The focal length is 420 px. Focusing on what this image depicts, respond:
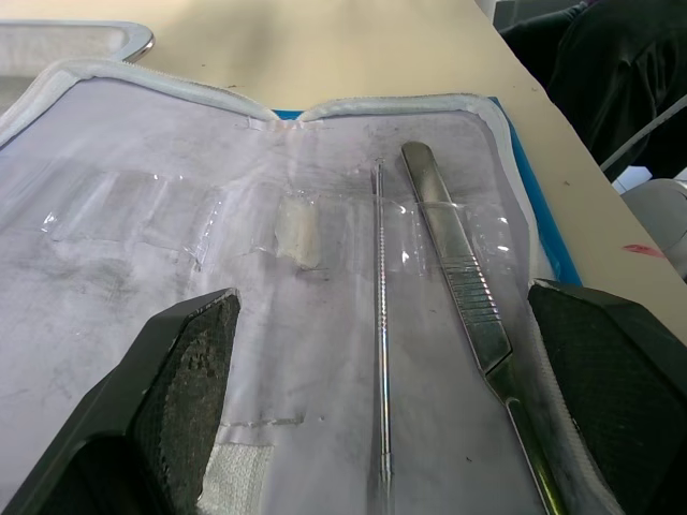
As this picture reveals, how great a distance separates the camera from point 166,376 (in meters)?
0.06

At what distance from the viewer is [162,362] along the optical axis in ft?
0.20

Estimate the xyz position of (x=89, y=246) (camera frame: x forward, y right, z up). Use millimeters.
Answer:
(112, -68, 2)

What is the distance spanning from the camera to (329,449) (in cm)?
7.9

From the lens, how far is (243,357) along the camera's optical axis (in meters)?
0.09

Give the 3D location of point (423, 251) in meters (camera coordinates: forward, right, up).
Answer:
(0.108, 0.020, 0.001)

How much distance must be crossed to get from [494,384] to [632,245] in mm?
58

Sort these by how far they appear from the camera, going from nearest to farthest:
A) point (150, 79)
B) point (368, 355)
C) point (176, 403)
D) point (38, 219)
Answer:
1. point (176, 403)
2. point (368, 355)
3. point (38, 219)
4. point (150, 79)

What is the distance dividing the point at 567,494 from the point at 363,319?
50 mm

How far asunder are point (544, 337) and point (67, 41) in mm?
264

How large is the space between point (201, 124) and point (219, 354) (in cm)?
10.0

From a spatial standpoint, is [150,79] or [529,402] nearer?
[529,402]

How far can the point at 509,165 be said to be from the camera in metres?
0.13

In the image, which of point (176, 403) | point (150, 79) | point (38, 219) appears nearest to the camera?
point (176, 403)

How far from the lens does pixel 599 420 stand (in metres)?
0.07

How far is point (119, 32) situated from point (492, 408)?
238 millimetres

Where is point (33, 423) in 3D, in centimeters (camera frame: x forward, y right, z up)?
(8.2, -6.2, -3.4)

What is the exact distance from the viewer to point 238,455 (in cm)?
8.0

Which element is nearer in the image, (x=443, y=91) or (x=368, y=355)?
(x=368, y=355)

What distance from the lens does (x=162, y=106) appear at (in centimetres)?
15.7

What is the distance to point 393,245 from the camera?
4.31 inches

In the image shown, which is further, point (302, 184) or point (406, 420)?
point (302, 184)

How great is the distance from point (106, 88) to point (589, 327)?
18.8 centimetres
